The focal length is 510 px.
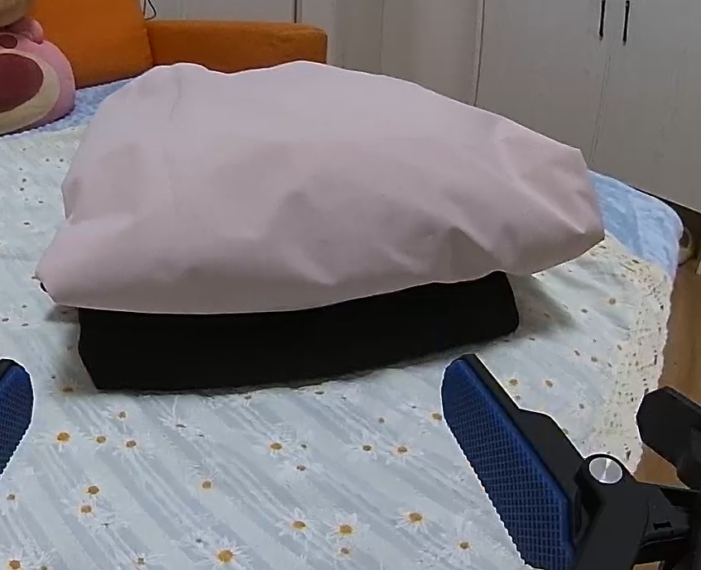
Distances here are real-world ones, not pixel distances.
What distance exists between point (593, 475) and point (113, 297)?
198 millimetres

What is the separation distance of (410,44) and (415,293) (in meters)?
2.424

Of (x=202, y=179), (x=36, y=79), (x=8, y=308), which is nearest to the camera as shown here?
(x=202, y=179)

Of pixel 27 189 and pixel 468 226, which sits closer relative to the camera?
pixel 468 226

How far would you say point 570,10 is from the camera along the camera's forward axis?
1.420m

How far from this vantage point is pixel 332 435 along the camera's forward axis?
9.48 inches

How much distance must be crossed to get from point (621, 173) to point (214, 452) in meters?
1.749

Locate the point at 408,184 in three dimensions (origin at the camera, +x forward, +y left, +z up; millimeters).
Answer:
(250, -30, 49)

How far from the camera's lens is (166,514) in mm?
188

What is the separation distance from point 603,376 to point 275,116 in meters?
0.265

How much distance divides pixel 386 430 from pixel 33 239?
1.006 feet

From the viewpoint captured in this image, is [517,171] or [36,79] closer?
[517,171]

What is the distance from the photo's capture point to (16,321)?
0.888 feet

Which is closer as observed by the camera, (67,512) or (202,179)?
(67,512)

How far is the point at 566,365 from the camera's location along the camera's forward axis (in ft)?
1.001

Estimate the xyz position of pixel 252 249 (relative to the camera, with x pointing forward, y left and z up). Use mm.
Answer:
(223, 44, 16)

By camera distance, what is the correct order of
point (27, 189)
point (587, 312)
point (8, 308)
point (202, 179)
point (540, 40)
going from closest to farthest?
point (202, 179) < point (8, 308) < point (587, 312) < point (27, 189) < point (540, 40)

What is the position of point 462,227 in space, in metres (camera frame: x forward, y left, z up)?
(0.255, -0.058, 0.028)

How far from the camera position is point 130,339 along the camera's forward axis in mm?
237

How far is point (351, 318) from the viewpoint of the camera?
275 millimetres

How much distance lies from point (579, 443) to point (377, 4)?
2560 millimetres

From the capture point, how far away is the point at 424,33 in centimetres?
229.7

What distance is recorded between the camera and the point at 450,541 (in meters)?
0.196
